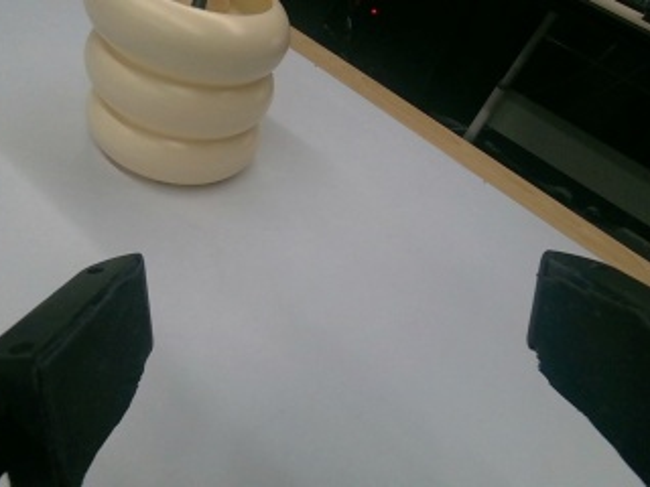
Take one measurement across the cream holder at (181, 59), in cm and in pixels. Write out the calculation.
Actual span ≈ 9.4 cm
Opposite edges: (92, 92), (271, 92)
Apparent span = 271 - 92 = 179 px
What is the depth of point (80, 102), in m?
0.285
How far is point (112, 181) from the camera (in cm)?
24.7
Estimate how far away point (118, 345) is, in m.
0.081
